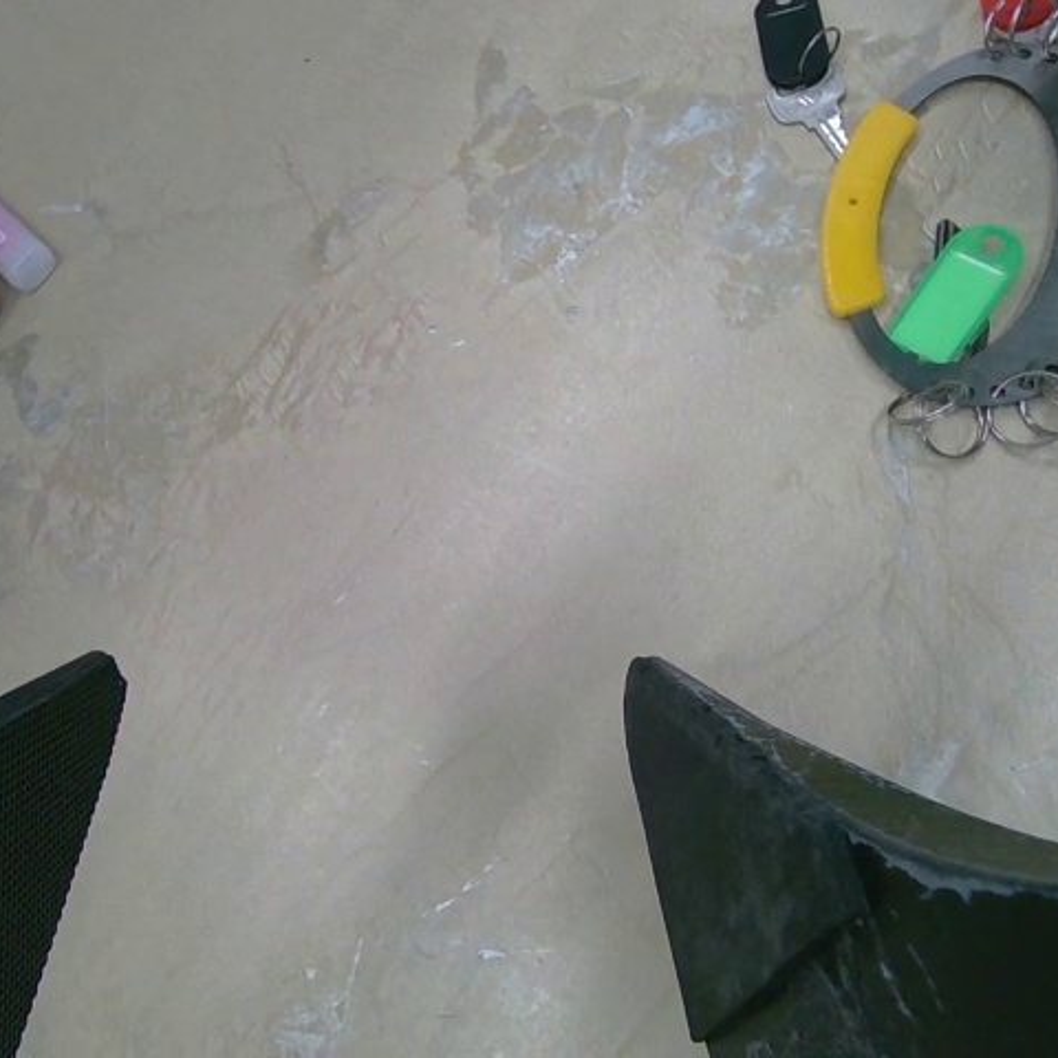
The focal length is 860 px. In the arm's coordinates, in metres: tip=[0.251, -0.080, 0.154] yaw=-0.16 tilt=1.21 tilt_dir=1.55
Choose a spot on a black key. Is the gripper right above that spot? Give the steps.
Black key: at (796, 56)
Where the gripper would land: (531, 757)
Offset right in the image ≈ 0.112 m
Offset up in the image ≈ 0.243 m
Image right, in the arm's axes = (cos(yaw), sin(yaw)) = (cos(-0.16), sin(-0.16)) = (0.987, -0.159)
Image up, in the arm's axes = (-sin(yaw), cos(yaw)) = (0.159, 0.987)
Move = offset right * image right + offset up * image up = 0.112 * (0.987, -0.159) + 0.243 * (0.159, 0.987) = (0.149, 0.222) m
New position = tip + move = (0.251, -0.080) + (0.149, 0.222) = (0.400, 0.142) m
Distance to move = sqrt(0.149^2 + 0.222^2) = 0.267 m
Lined up (within 0.02 m)? 0.267 >= 0.02, so no
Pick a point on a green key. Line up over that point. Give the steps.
Green key: at (953, 303)
Where the gripper would land: (531, 757)
Offset right in the image ≈ 0.140 m
Offset up in the image ≈ 0.130 m
Image right, in the arm's axes = (cos(yaw), sin(yaw)) = (cos(-0.16), sin(-0.16)) = (0.987, -0.159)
Image up, in the arm's axes = (-sin(yaw), cos(yaw)) = (0.159, 0.987)
Move = offset right * image right + offset up * image up = 0.140 * (0.987, -0.159) + 0.130 * (0.159, 0.987) = (0.159, 0.106) m
New position = tip + move = (0.251, -0.080) + (0.159, 0.106) = (0.410, 0.026) m
Distance to move = sqrt(0.159^2 + 0.106^2) = 0.191 m
Lined up before moving (within 0.02 m)? 0.191 >= 0.02, so no
